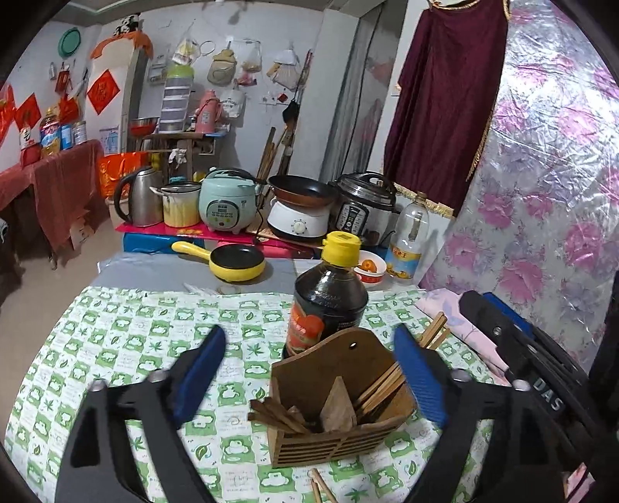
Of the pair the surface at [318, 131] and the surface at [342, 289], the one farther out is the surface at [318, 131].
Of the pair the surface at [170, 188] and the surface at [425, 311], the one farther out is the surface at [170, 188].
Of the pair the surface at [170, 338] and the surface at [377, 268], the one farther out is the surface at [377, 268].
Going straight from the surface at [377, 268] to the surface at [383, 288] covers 6.0 cm.
